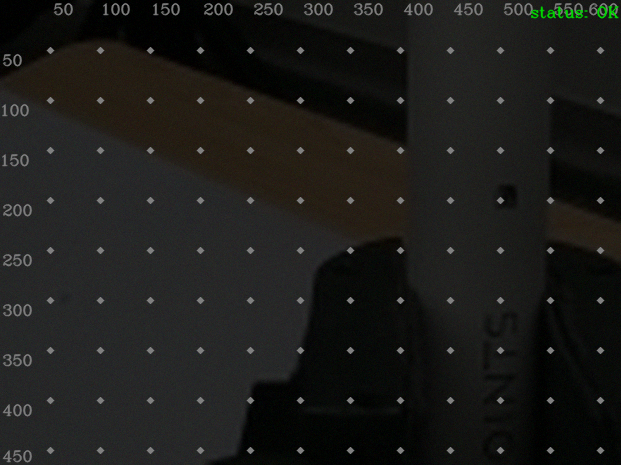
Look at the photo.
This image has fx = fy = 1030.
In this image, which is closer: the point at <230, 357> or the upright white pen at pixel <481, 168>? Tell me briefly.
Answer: The upright white pen at pixel <481, 168> is nearer.
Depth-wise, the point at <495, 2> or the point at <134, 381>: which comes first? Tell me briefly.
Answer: The nearer one is the point at <495, 2>.
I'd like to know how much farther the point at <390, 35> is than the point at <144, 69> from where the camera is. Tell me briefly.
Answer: by 1117 millimetres
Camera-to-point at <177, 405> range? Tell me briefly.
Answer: It's 361 millimetres away.
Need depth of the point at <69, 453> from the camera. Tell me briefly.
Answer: It's roughly 348 millimetres from the lens.
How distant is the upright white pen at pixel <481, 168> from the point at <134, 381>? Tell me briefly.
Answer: Somewhere around 301 millimetres.
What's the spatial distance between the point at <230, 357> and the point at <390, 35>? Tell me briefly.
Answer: I get 1410 millimetres.
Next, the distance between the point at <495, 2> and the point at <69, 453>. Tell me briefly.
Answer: Approximately 294 millimetres.
